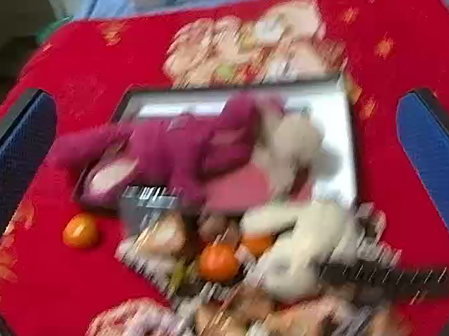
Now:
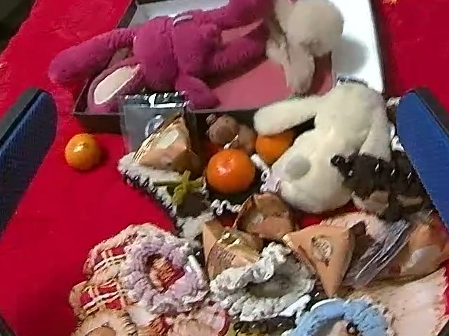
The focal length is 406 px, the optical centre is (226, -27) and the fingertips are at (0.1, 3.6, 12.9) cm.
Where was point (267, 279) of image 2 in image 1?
out of view
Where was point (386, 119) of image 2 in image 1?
[356, 229]
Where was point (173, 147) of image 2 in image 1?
[169, 241]
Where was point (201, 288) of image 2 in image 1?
out of view
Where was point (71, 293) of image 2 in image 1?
out of view
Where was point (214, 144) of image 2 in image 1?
[205, 238]
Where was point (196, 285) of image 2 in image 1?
out of view
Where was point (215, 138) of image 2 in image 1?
[206, 234]
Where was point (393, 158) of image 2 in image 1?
[359, 264]
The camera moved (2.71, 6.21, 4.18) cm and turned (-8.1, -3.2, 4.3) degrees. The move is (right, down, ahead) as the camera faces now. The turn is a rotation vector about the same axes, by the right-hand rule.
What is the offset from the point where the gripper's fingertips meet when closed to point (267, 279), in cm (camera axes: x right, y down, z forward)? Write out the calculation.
In image 1: out of view, so can't triangulate
Depth by eye ≈ 20.8 cm
Right of the camera ≈ 2.7 cm
Down from the camera ≈ 20.0 cm
Offset = (right, down, depth) - fingertips = (2.7, 20.0, 20.8) - (0.1, 3.6, 12.9) = (2.6, 16.4, 7.9) cm
Between the fingers? no
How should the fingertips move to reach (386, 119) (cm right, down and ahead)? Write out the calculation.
In image 1: (356, 229)
Lens distortion: too large to triangulate
Depth by eye ≈ 26.1 cm
Right of the camera ≈ 11.5 cm
Down from the camera ≈ 10.4 cm
Offset = (right, down, depth) - fingertips = (11.5, 10.4, 26.1) - (0.1, 3.6, 12.9) = (11.4, 6.8, 13.2) cm
Between the fingers? no
